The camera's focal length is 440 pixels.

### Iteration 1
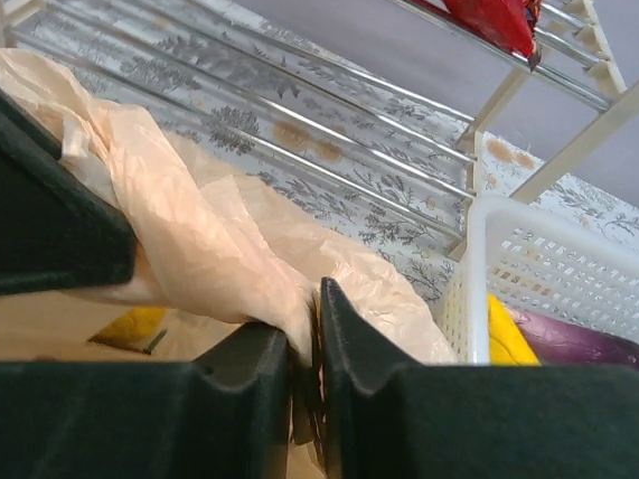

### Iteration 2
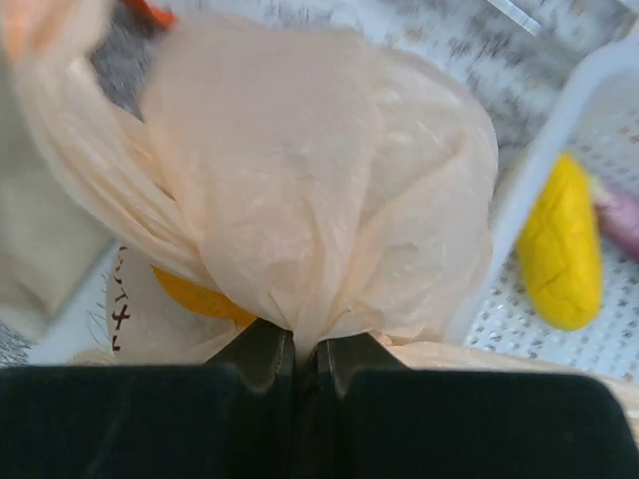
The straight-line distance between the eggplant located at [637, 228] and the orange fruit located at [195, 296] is 12 inches.
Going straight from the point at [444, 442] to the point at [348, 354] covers 2 inches.
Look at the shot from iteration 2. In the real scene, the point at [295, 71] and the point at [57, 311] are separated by 10 inches, point to point.
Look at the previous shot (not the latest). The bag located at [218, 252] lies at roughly 4 inches from the camera.
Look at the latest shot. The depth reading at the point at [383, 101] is 4 inches.
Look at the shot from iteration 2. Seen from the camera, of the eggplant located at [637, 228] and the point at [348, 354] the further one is the eggplant located at [637, 228].
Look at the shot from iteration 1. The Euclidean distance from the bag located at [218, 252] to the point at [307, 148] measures 14 inches.
